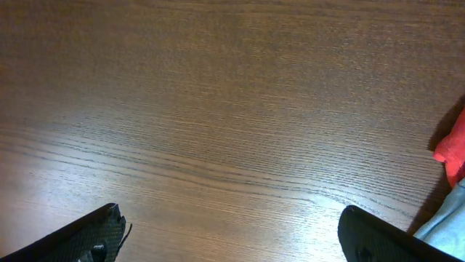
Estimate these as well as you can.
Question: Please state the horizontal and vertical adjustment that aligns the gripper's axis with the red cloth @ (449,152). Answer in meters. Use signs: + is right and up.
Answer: [+0.180, -0.025]

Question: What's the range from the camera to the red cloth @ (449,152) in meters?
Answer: 0.192

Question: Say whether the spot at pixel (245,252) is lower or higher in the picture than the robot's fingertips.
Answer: lower

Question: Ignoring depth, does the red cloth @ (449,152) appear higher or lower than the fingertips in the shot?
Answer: higher

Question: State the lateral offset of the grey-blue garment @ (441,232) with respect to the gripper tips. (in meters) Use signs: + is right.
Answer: +0.190

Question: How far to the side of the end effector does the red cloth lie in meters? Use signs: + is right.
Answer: +0.180

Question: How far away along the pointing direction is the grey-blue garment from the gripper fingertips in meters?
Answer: 0.084

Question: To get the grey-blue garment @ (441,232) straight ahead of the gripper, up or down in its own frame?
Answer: down

